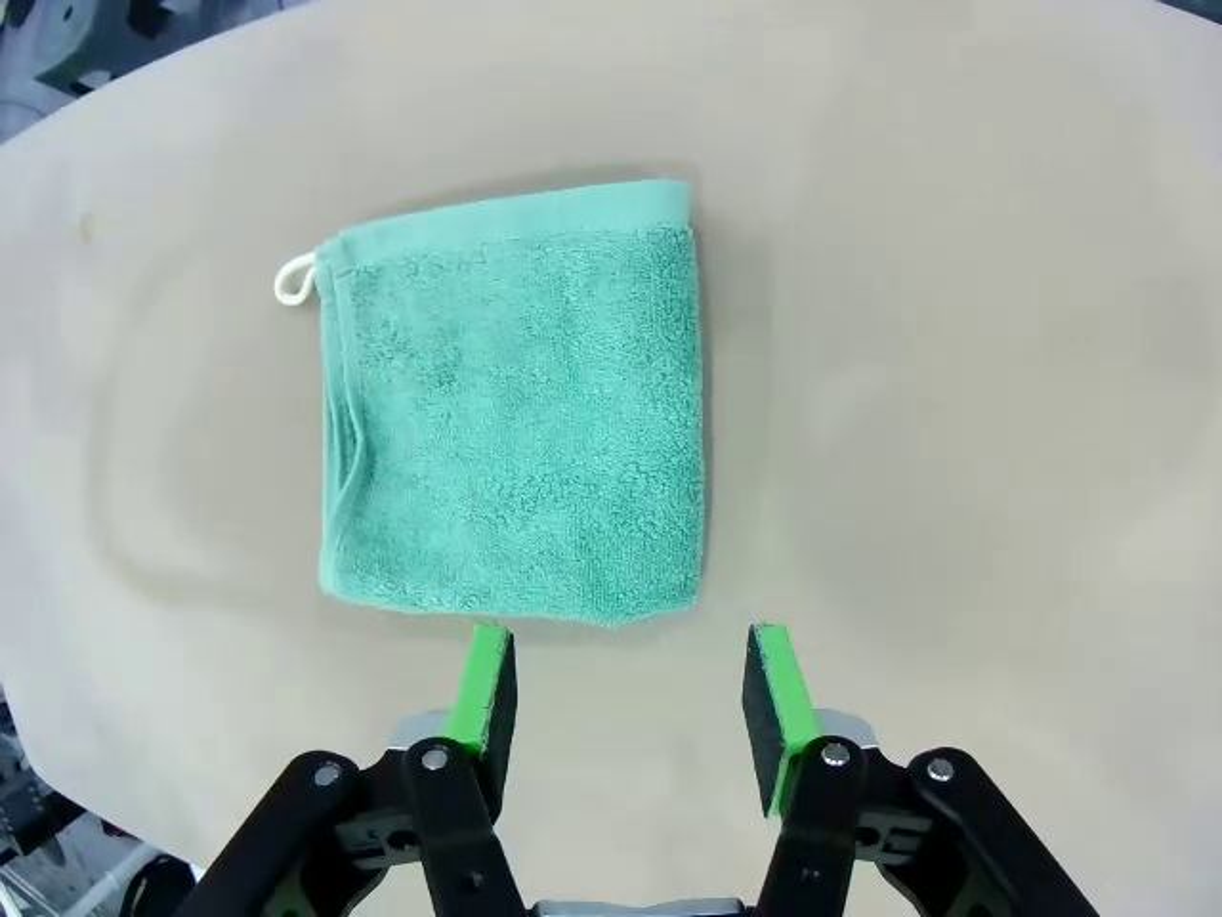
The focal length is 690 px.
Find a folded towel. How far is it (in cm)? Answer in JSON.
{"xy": [510, 453], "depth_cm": 30.3}
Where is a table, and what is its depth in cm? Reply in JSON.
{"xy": [955, 346], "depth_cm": 26.0}
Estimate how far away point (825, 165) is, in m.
0.257
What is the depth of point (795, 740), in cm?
10.4
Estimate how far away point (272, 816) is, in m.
0.085
